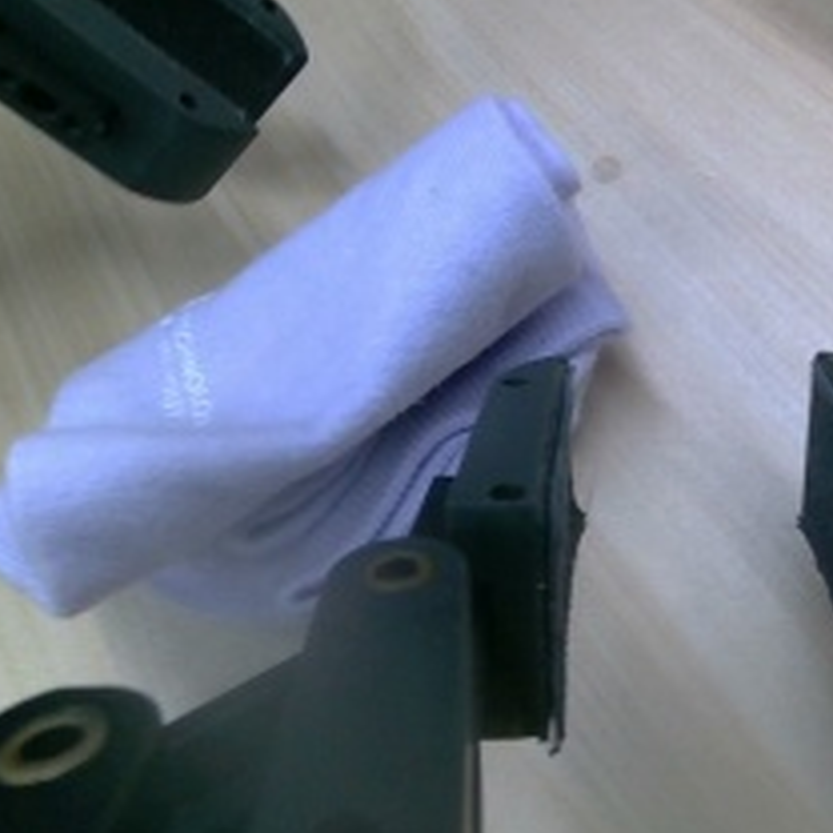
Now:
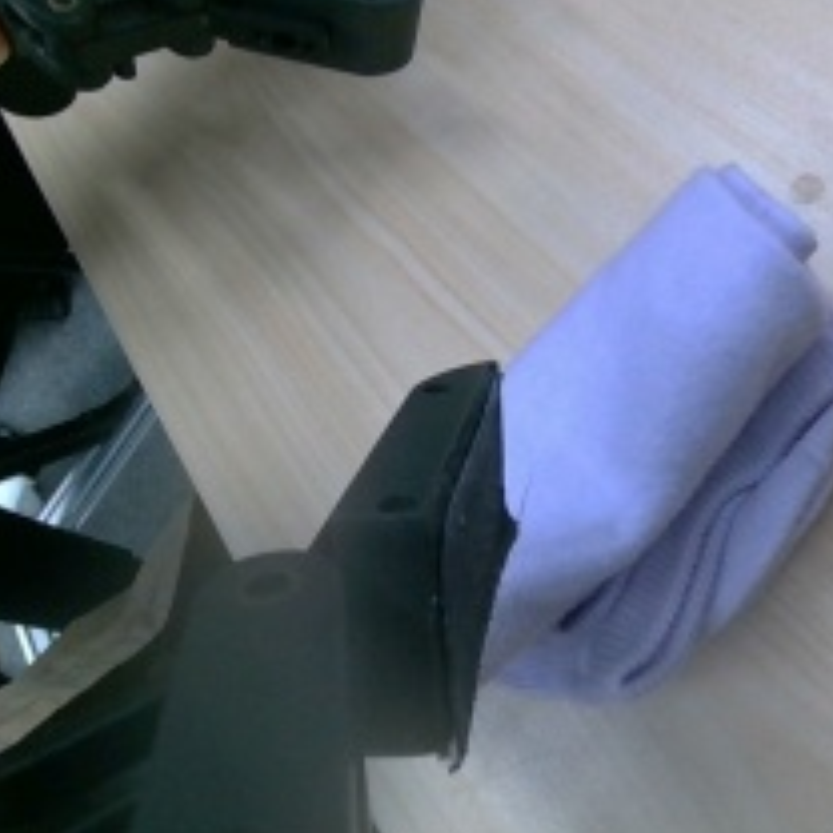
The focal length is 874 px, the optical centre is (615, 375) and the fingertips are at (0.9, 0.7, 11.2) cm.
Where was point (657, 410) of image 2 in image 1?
[382, 311]
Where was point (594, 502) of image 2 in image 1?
[302, 398]
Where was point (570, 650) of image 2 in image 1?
[252, 562]
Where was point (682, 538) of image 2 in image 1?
[395, 465]
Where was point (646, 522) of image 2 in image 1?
[347, 422]
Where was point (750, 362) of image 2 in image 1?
[487, 280]
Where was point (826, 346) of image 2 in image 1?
[576, 297]
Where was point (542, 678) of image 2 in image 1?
[208, 587]
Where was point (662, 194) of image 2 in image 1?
[447, 115]
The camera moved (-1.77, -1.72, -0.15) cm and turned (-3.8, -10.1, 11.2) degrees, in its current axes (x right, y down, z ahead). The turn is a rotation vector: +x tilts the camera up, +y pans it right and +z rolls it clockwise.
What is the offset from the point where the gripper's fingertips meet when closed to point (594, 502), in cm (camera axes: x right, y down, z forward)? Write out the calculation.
In image 1: (302, 398)
Lens distortion: small
Without the rotation = (302, 398) rotated by (3.8, 10.1, -11.2) degrees = (471, 383)
Parallax in x = 471 - 594 = -123 px
Pixels from centre = 471 - 615 = -144 px
Depth = (focal length * move right - pixels from centre * move ahead) / parallax = (874 * (-1.77) - (-144) * (-0.15)) / (-123) = (-1546.98 - 21.6) / (-123) = -1568.58 / (-123) = 12.8 cm
Right of the camera = (x - centre x) * depth / focal length = (594 - 615) * 12.8 / 874 = -0.3 cm
Down from the camera = (y - centre y) * depth / focal length = (502 - 375) * 12.8 / 874 = 1.9 cm
Offset = (right, down, depth) - fingertips = (-0.3, 1.9, 12.8) - (0.9, 0.7, 11.2) = (-1.2, 1.2, 1.6) cm
If I closed now, would that point be between the fingertips? maybe
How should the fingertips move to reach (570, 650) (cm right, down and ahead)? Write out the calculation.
In image 1: (252, 562)
Lens distortion: small
Without the rotation = (252, 562) rotated by (3.8, 10.1, -11.2) degrees = (459, 542)
Parallax in x = 459 - 570 = -111 px
Pixels from centre = 459 - 615 = -156 px
Depth = (focal length * move right - pixels from centre * move ahead) / parallax = (874 * (-1.77) - (-156) * (-0.15)) / (-111) = (-1546.98 - 23.4) / (-111) = -1570.38 / (-111) = 14.1 cm
Right of the camera = (x - centre x) * depth / focal length = (570 - 615) * 14.1 / 874 = -0.7 cm
Down from the camera = (y - centre y) * depth / focal length = (650 - 375) * 14.1 / 874 = 4.4 cm
Offset = (right, down, depth) - fingertips = (-0.7, 4.4, 14.1) - (0.9, 0.7, 11.2) = (-1.6, 3.7, 2.9) cm
If I closed now, would that point be between the fingertips? no
